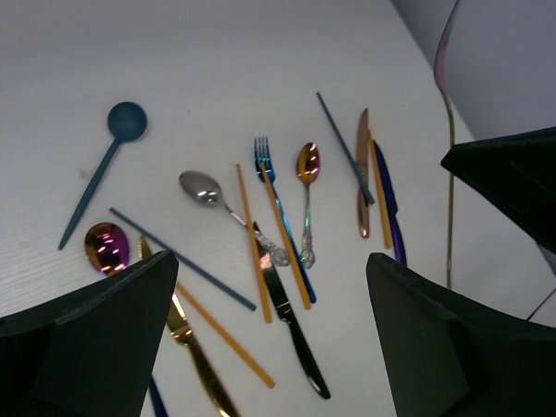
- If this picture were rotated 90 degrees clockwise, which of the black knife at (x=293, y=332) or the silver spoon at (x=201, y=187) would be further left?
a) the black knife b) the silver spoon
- a)
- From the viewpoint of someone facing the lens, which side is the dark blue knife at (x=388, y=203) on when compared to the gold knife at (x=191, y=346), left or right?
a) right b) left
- b)
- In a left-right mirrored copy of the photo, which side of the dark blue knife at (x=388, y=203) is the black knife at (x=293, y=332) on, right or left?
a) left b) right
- b)
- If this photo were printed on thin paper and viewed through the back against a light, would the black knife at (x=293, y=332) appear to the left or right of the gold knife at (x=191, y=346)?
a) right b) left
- b)
